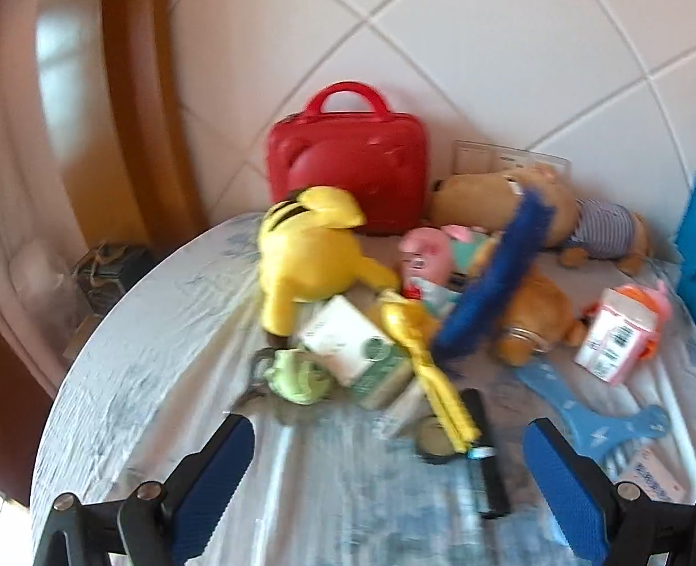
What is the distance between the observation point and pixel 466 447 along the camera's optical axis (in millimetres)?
305

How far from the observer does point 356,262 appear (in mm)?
488

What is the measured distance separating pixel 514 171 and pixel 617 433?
0.48 meters

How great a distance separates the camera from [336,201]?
19.22 inches

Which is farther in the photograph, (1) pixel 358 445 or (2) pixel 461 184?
(2) pixel 461 184

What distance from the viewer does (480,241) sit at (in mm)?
502

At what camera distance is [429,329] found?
1.298 feet

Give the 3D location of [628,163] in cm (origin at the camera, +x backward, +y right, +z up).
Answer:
(-54.5, 60.9, 29.4)

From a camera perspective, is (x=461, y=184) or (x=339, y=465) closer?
(x=339, y=465)

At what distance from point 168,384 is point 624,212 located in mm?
872

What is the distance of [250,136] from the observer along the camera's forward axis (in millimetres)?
723

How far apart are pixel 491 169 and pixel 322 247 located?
42.3 cm

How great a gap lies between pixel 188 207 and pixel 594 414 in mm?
890

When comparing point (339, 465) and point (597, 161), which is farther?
point (597, 161)

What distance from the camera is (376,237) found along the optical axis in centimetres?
66.9

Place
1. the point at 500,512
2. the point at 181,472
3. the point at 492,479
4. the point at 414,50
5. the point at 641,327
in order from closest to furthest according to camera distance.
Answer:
the point at 181,472
the point at 500,512
the point at 492,479
the point at 641,327
the point at 414,50

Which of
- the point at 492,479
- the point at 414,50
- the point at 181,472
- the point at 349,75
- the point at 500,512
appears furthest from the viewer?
the point at 349,75

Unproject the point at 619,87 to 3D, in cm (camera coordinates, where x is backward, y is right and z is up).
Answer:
(-45.6, 53.8, 43.6)

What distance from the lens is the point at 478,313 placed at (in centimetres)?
37.9

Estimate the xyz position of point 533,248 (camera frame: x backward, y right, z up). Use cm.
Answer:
(-41.7, 24.9, 5.3)

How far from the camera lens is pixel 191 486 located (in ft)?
0.23

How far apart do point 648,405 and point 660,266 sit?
0.48 metres

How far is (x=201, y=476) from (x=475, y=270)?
0.46 m
